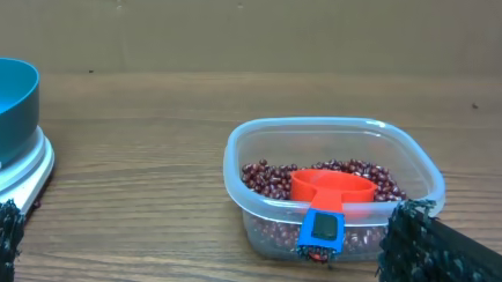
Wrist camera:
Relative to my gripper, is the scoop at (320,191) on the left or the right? right
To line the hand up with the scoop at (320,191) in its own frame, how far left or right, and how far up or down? 79 mm to the right, 103 mm down
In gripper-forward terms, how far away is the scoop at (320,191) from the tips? 135 mm
